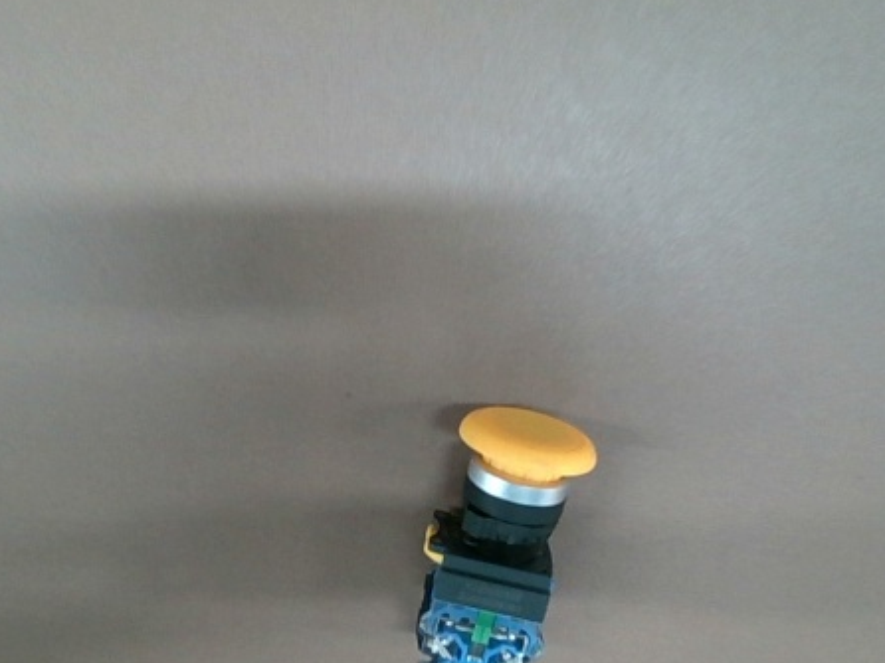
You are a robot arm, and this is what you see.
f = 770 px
Q1. Determine the length of the tiny orange-capped button. (in centimeters) Return JSON.
A1. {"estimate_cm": 3.9}

Q2. Range to the tiny orange-capped button in centimeters? Return JSON.
A2. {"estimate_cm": 20.9}

